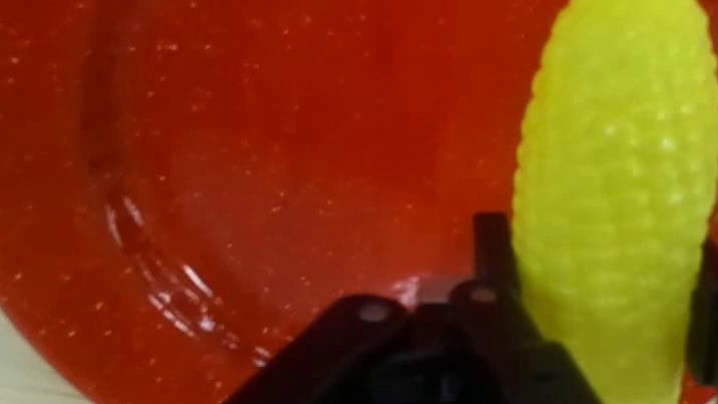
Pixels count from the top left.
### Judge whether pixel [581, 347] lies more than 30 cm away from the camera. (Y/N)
N

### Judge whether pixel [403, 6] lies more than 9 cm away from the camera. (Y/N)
Y

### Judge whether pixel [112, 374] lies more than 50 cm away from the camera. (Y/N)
N

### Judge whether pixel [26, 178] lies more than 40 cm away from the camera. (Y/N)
N

